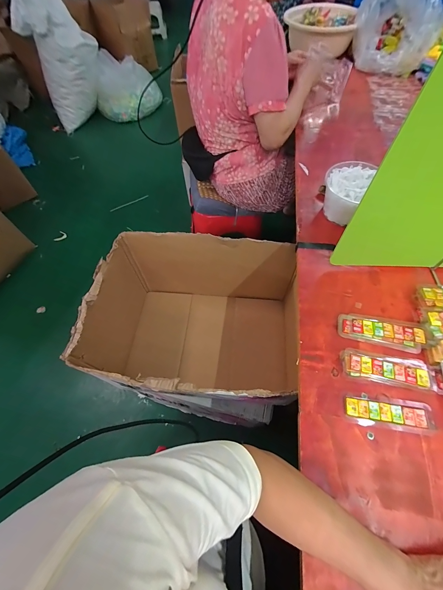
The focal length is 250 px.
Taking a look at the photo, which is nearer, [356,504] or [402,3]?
[356,504]

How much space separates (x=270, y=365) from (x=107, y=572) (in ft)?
2.29

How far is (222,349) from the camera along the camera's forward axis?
841mm

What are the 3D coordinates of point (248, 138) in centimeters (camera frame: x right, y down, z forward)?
(8.7, -50.2, 81.5)

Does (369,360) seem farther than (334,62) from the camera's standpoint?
No

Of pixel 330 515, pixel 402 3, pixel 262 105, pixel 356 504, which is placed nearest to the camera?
pixel 330 515

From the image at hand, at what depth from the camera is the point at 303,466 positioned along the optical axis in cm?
38.3

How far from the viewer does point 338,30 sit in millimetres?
1059

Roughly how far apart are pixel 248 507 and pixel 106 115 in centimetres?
292.3

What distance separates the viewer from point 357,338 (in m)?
0.46

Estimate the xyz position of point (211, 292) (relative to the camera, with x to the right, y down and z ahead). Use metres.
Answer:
(-0.038, -0.010, 0.926)

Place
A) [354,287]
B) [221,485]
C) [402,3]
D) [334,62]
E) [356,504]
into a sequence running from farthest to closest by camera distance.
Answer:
1. [402,3]
2. [334,62]
3. [354,287]
4. [356,504]
5. [221,485]

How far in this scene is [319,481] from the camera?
37.3 cm

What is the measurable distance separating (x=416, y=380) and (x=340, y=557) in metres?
0.27

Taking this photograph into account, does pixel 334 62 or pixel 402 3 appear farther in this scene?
pixel 402 3

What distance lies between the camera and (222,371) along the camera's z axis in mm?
806

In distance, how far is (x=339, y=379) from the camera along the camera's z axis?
0.44 metres

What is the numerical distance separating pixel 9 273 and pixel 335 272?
5.816 ft

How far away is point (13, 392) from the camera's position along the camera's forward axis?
145.9 cm

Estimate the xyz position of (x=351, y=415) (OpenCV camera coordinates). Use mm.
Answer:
(207, 192, 405)

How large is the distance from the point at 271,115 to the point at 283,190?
0.29 meters

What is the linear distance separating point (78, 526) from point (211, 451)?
17.1 cm

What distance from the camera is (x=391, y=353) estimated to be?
453mm
